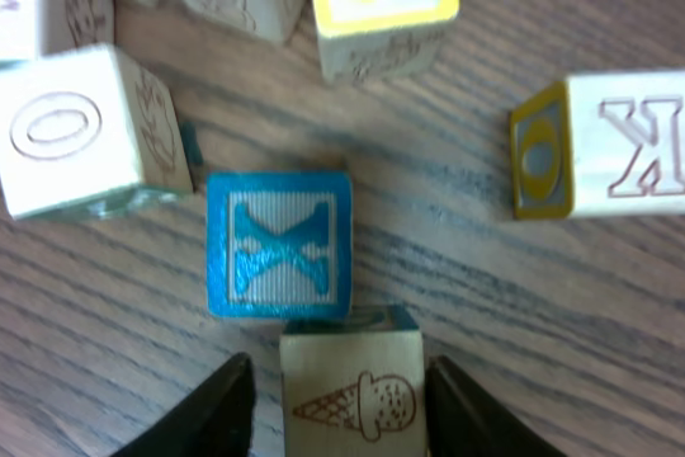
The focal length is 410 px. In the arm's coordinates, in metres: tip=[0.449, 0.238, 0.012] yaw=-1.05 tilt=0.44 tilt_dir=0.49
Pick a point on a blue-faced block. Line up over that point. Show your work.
Blue-faced block: at (278, 213)
Spot straight below the gripper: (336, 378)
Gap right in the picture: about -0.011 m
Gap up in the picture: about 0.036 m
Picture right, in the arm's axes = (cos(yaw), sin(yaw)) = (cos(-1.05), sin(-1.05)) = (0.498, -0.867)
Picture up, in the arm's axes = (-sin(yaw), cos(yaw)) = (0.867, 0.498)
Move = gap right * picture right + gap up * picture up = -0.011 * (0.498, -0.867) + 0.036 * (0.867, 0.498) = (0.026, 0.027) m
New position = tip + move = (0.449, 0.238) + (0.026, 0.027) = (0.475, 0.265) m
Length of the move = sqrt(0.026^2 + 0.027^2) = 0.037 m
Already lined up (within 0.02 m)? 0.037 >= 0.02, so no
